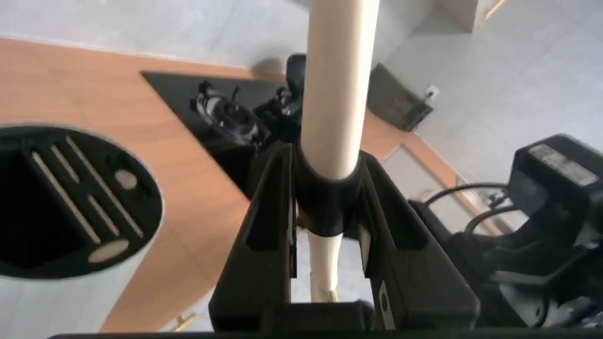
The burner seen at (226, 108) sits 0.79 m from the camera.
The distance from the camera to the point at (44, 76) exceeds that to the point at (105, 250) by 0.32 m.
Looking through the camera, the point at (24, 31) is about 0.54 m away.
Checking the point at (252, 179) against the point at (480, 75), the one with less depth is the point at (252, 179).
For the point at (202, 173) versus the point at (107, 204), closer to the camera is the point at (107, 204).
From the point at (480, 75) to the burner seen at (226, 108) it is 1.36 m.
